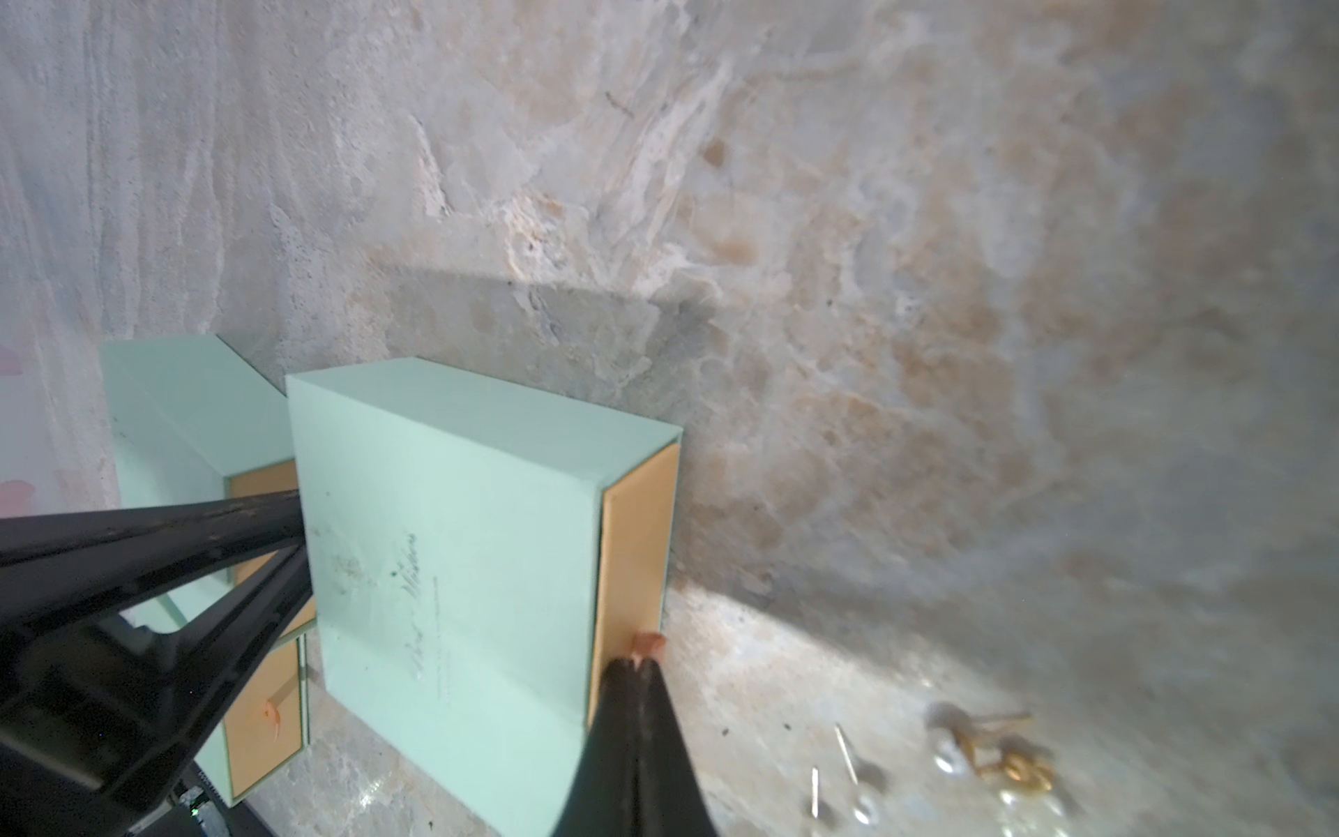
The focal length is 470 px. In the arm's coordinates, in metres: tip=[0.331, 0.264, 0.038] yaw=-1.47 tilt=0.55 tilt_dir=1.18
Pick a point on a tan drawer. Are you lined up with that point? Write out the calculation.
Tan drawer: pixel (633, 552)
Where the gripper would land: (690, 619)
Offset right in the picture ≈ -0.003 m
Offset up in the picture ≈ 0.026 m
Picture right, in the arm's axes = (cos(yaw), sin(yaw)) = (cos(-1.47), sin(-1.47)) = (0.101, -0.995)
Picture up, in the arm's axes = (-sin(yaw), cos(yaw)) = (0.995, 0.101)
Move = offset right × picture right + offset up × picture up = -0.003 × (0.101, -0.995) + 0.026 × (0.995, 0.101) = (0.026, 0.006) m
Goal = tip + move = (0.331, 0.264) + (0.026, 0.006) = (0.357, 0.270) m
Distance to move = √(0.026² + 0.006²) = 0.027 m
Lined up (within 0.02 m)? 0.027 ≥ 0.02, so no
